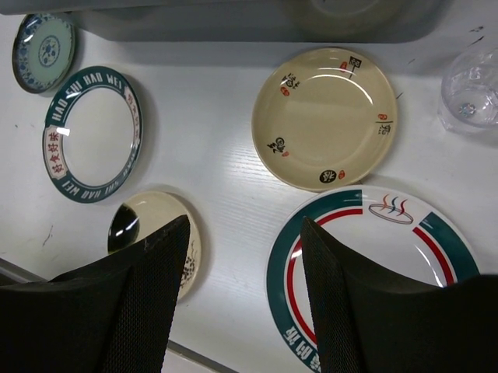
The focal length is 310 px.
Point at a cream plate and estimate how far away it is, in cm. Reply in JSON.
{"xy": [325, 113], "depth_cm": 33.1}
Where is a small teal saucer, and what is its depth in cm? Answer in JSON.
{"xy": [45, 39], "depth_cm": 51.0}
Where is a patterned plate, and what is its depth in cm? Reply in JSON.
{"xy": [391, 227], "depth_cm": 29.8}
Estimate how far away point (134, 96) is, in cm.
41.1
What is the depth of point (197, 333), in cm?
38.4
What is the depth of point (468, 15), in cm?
28.6
